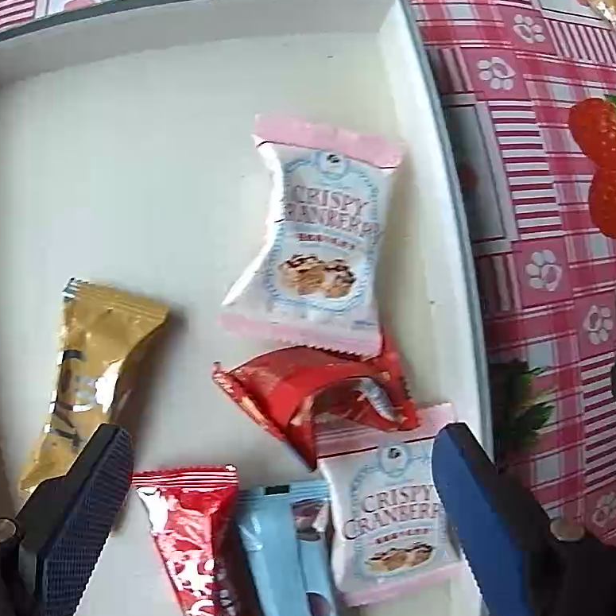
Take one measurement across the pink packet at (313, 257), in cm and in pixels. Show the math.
Actual size ≈ 7.8 cm
Edge pixels: (298, 344), (337, 128)
Size in the image = √((337 − 298)² + (344 − 128)²) = 219 px
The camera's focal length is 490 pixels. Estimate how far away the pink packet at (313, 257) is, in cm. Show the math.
Depth = focal length × actual size / size in the image = 490 × 7.8 / 219 = 17.5 cm
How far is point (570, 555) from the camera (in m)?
0.061
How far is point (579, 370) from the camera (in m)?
0.185
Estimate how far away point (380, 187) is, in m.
0.167
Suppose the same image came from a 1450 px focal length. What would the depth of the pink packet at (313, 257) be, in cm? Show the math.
Depth = focal length × actual size / size in the image = 1450 × 7.8 / 219 = 51.6 cm
